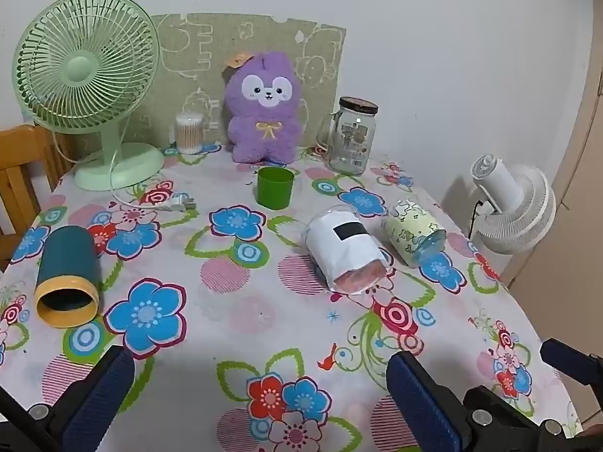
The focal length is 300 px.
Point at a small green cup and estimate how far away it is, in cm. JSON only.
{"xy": [275, 188], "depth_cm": 40.1}
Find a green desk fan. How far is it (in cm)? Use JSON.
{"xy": [87, 87], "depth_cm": 29.7}
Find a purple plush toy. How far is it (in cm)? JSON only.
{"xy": [264, 109], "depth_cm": 47.6}
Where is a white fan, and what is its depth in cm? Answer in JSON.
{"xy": [511, 207], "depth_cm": 58.6}
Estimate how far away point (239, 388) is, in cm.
23.1
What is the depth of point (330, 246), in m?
0.292
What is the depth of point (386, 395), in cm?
22.9
